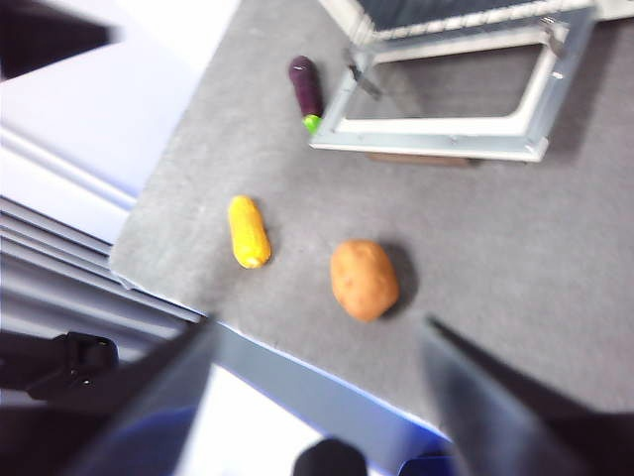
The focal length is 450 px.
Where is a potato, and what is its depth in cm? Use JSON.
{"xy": [362, 272], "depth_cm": 42.7}
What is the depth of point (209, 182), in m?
0.786
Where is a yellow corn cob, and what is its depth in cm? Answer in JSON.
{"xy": [252, 248], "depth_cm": 58.2}
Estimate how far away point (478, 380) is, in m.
0.093
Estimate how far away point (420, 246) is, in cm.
46.4
